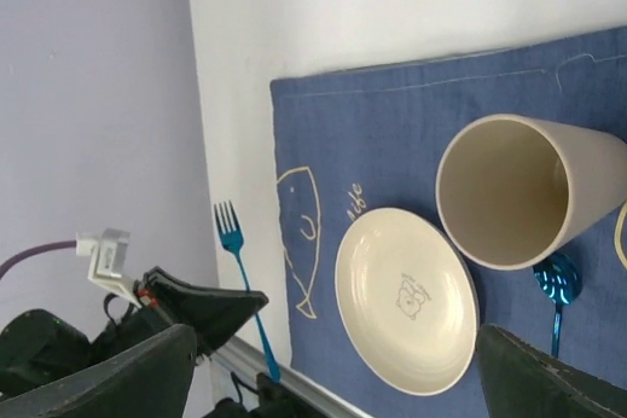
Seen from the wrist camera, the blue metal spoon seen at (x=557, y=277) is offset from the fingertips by 17 centimeters to the right.
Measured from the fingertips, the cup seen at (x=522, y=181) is 24 centimeters away.
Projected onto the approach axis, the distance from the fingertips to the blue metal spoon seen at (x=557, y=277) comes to 14 centimeters.
